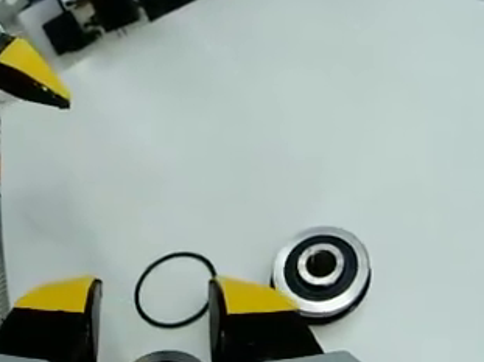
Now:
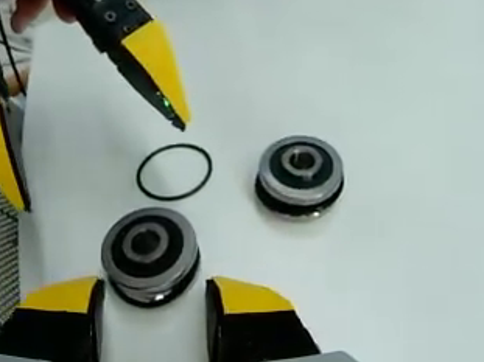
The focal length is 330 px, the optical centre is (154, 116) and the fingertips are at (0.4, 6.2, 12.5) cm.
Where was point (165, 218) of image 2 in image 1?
out of view
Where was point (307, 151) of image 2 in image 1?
[324, 249]
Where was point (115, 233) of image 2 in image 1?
out of view
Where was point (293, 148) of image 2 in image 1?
[308, 247]
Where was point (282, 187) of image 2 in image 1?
[303, 300]
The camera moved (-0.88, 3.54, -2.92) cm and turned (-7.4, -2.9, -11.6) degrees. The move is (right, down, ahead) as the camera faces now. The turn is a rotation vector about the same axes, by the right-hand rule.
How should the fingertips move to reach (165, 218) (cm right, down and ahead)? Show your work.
Same point in image 1: out of view, so can't triangulate
Depth by eye ≈ 13.8 cm
Right of the camera = (x − centre x) × depth / focal length = (165 − 154) × 13.8 / 330 = 0.5 cm
Down from the camera = (y − centre y) × depth / focal length = (218 − 116) × 13.8 / 330 = 4.3 cm
From the fingertips = (right, down, depth) − fingertips = (0.5, 4.3, 13.8) − (0.4, 6.2, 12.5) = (0.1, -1.9, 1.3) cm
Between the fingers? maybe
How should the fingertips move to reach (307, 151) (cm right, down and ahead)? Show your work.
Same point in image 1: (324, 249)
Lens distortion: too large to triangulate
Depth by eye ≈ 14.5 cm
Right of the camera ≈ 7.3 cm
Down from the camera ≈ 1.7 cm
From the fingertips = (right, down, depth) − fingertips = (7.3, 1.7, 14.5) − (0.4, 6.2, 12.5) = (6.9, -4.5, 2.0) cm
Between the fingers? no
